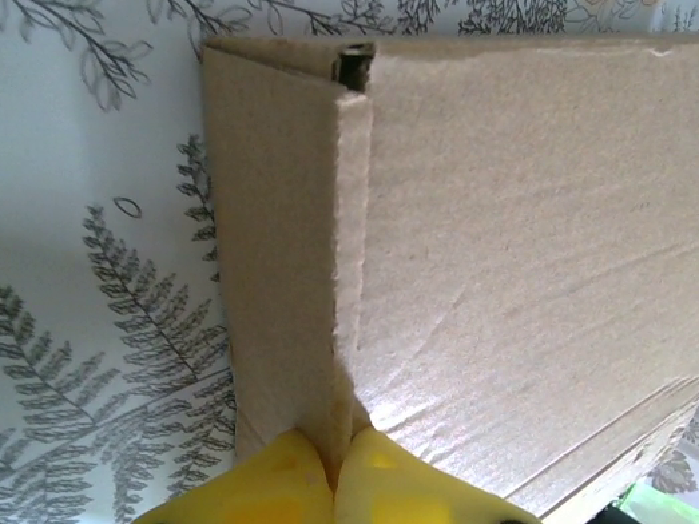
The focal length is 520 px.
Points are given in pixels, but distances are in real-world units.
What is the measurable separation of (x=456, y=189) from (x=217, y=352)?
2.37 inches

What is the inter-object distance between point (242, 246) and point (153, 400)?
39 millimetres

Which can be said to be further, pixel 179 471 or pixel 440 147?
pixel 179 471

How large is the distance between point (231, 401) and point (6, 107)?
76 millimetres

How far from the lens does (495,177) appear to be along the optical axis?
91mm

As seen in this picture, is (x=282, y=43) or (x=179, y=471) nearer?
(x=282, y=43)

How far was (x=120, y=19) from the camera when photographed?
73 mm

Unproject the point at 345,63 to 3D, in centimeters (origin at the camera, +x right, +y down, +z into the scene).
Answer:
(-0.1, -2.5, 6.6)

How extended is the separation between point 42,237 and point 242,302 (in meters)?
0.036

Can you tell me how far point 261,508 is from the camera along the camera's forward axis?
0.227 ft

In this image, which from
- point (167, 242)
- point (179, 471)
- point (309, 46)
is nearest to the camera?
point (309, 46)

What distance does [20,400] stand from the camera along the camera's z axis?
0.084 metres

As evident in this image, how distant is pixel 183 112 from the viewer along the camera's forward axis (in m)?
0.085

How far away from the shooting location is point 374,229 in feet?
0.254

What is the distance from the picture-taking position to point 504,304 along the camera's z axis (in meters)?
0.113

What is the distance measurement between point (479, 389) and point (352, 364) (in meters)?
0.050

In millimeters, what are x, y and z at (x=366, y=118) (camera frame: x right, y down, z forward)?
(2, -18, 68)

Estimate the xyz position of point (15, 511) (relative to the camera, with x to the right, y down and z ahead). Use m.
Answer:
(-0.061, 0.046, 0.091)

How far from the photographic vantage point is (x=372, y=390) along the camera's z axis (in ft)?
0.307

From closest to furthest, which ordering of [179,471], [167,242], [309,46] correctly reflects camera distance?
1. [309,46]
2. [167,242]
3. [179,471]

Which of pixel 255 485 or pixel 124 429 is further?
pixel 124 429

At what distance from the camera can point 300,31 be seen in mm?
94

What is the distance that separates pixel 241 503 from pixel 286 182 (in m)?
0.045
